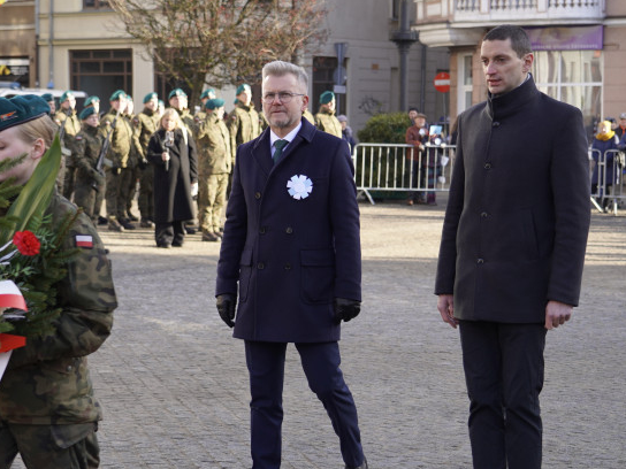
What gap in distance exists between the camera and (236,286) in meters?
6.48

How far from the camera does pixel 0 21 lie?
49.3 meters

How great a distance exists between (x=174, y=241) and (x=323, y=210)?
1384 centimetres

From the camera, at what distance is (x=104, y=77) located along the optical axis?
4797 centimetres

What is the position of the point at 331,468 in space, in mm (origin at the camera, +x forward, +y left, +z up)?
(7107, -97, -1190)

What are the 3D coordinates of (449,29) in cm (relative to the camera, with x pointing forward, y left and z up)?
(4431, -425, 642)

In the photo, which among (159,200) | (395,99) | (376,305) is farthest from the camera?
(395,99)

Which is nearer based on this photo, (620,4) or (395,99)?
(620,4)

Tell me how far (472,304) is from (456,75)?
40.6 m

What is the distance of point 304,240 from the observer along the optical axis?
247 inches

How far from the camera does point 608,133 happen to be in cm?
2896

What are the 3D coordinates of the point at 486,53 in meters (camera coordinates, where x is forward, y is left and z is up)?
(5.72, -0.70, 0.73)

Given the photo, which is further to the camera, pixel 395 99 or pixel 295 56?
pixel 395 99

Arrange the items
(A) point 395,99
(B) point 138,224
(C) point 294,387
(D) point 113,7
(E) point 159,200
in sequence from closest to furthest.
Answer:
(C) point 294,387 → (E) point 159,200 → (B) point 138,224 → (D) point 113,7 → (A) point 395,99

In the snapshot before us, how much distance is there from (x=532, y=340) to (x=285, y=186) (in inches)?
52.7

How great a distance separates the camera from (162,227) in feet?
64.9

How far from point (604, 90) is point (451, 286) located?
1492 inches

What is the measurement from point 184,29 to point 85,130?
512 inches

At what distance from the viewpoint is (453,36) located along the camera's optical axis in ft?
145

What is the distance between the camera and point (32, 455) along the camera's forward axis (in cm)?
427

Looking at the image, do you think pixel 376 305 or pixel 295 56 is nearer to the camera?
pixel 376 305

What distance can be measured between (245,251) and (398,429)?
2141 millimetres

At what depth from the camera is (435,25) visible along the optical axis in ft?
147
